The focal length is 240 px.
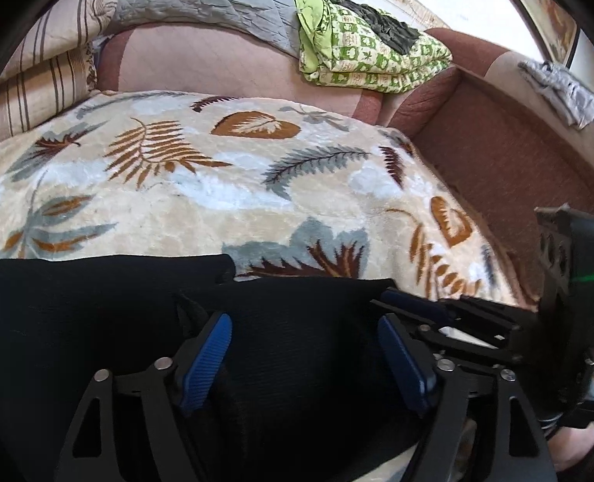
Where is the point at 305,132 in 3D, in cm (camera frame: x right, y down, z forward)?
(1.3, -19.1, 38.8)

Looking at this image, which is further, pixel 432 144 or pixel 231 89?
pixel 432 144

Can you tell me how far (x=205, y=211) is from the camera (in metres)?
0.193

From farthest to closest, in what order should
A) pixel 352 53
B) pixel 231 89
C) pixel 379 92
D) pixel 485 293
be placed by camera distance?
1. pixel 379 92
2. pixel 231 89
3. pixel 352 53
4. pixel 485 293

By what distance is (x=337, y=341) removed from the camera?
0.124m

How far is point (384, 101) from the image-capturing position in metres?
0.612

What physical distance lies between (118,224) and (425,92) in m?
0.812

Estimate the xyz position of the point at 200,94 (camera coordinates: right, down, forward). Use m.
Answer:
(-0.209, -0.316, 0.413)

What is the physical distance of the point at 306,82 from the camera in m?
0.500

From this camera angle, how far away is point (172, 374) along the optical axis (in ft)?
0.212

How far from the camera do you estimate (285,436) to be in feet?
0.278

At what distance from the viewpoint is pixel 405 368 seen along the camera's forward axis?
0.074 meters

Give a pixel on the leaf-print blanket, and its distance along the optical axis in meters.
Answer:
[232,191], 0.223 meters

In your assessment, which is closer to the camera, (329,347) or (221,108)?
(329,347)

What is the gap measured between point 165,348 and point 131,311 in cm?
2.8

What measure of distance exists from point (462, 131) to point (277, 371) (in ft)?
2.523

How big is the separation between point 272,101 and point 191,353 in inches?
21.33

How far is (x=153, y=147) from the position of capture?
0.752 ft

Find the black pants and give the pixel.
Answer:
[108, 318]
